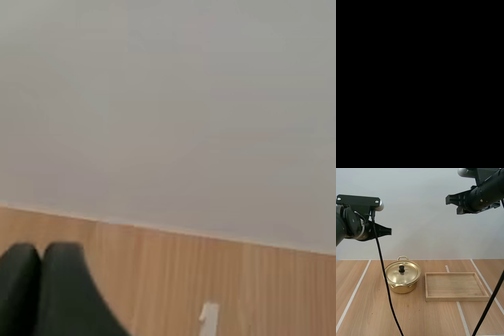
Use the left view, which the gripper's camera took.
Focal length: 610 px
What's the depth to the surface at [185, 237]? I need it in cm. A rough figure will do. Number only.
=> 53
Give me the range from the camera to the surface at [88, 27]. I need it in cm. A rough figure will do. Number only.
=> 36
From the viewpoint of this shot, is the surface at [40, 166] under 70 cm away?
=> yes
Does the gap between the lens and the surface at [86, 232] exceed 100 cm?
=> no
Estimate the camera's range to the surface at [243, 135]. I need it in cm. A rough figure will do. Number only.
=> 42
